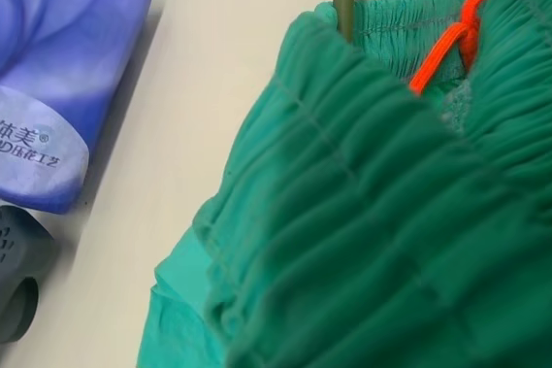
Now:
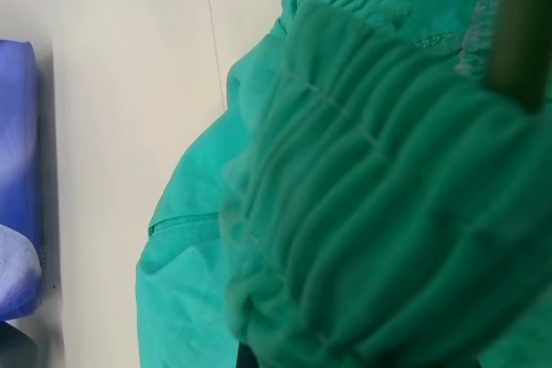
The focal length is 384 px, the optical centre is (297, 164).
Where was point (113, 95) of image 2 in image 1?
[206, 56]
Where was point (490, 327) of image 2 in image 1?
on the gripper
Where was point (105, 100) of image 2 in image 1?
[196, 59]
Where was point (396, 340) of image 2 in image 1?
on the gripper
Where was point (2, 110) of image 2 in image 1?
[111, 38]
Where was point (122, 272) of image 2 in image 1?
[157, 203]
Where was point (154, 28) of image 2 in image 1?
[263, 13]
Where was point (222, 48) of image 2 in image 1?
hidden
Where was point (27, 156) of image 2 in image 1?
[114, 82]
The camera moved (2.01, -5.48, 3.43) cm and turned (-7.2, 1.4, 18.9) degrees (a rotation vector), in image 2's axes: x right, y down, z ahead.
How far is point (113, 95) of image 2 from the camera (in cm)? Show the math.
In image 1: (206, 56)
Lens distortion: small
Without the rotation = (206, 56) rotated by (7.2, -1.4, -18.9) degrees = (153, 41)
Parallax in y = 41 - 95 = -54 px
Pixels from centre = 41 - 164 = -123 px
Depth = (focal length · move down - pixels from centre · move ahead) / parallax = (384 · (-5.48) - (-123) · 3.43) / (-54) = (-2104.32 - (-421.89)) / (-54) = -1682.43 / (-54) = 31.2 cm
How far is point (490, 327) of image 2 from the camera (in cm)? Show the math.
In image 1: it moves with the camera, so can't triangulate
Depth by eye ≈ 7.3 cm
